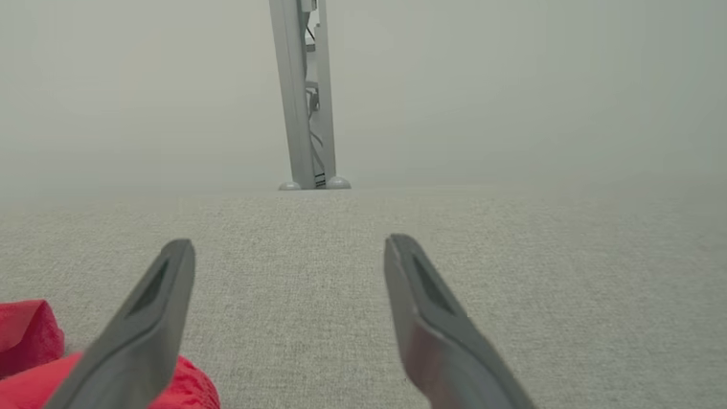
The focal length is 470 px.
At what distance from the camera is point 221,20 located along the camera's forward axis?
624 mm

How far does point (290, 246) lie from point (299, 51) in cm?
39.9

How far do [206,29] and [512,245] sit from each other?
1.658 feet

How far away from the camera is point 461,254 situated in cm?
33.2

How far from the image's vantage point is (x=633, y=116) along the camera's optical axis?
0.697 meters

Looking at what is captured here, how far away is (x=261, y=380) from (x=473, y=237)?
0.187 meters

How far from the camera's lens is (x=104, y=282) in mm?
303

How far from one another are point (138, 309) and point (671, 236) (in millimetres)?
368

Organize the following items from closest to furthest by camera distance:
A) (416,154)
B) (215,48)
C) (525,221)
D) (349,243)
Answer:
(349,243)
(525,221)
(215,48)
(416,154)

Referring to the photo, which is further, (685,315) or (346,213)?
(346,213)

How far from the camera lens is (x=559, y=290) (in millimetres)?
297

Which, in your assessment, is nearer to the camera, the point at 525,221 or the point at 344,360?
the point at 344,360

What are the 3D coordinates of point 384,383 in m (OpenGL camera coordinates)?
(0.010, -0.086, -0.231)

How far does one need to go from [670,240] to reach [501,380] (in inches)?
13.01

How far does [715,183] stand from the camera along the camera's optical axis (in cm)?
42.8

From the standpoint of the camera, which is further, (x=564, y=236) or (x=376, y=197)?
(x=376, y=197)

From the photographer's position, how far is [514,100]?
0.685 metres

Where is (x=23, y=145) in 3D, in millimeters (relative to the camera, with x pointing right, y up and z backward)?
(-562, 100, -703)

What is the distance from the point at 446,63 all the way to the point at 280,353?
0.517 metres

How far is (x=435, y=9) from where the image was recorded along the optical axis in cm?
62.7

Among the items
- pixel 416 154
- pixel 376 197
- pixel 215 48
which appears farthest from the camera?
pixel 416 154

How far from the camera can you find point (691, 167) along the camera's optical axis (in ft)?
2.398

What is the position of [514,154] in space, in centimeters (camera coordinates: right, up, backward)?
(21.5, 7.2, -72.7)
